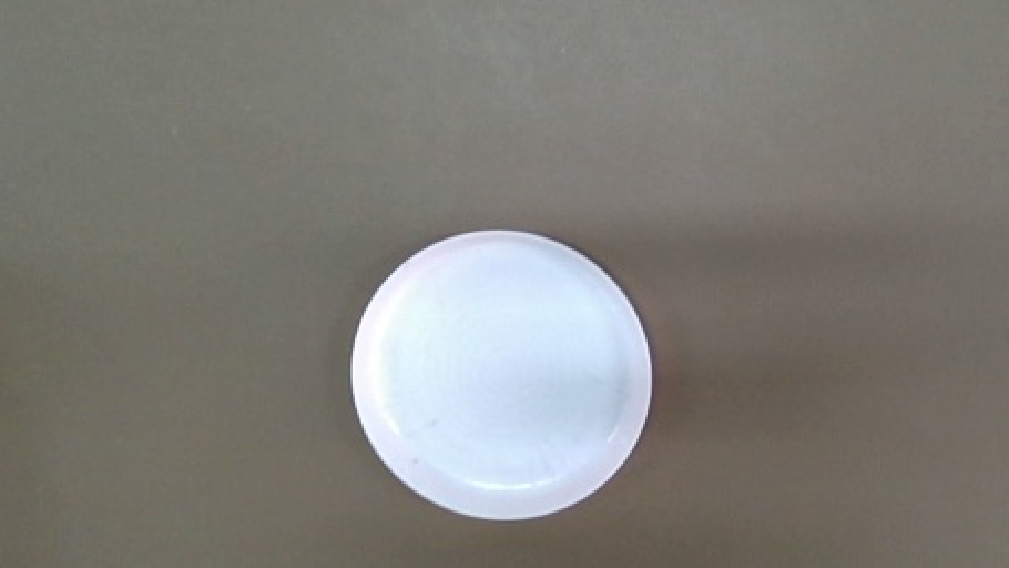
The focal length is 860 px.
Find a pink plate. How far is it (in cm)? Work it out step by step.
Pixel: (502, 376)
Endpoints: (351, 376), (653, 376)
Apparent span = 653 − 351 = 302 px
True span ≈ 18.7 cm
Depth = focal length × true span ÷ apparent span = 860 × 18.7 ÷ 302 = 53.3 cm
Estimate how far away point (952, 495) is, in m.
0.564
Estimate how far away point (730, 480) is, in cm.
56.2
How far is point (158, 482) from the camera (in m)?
0.564
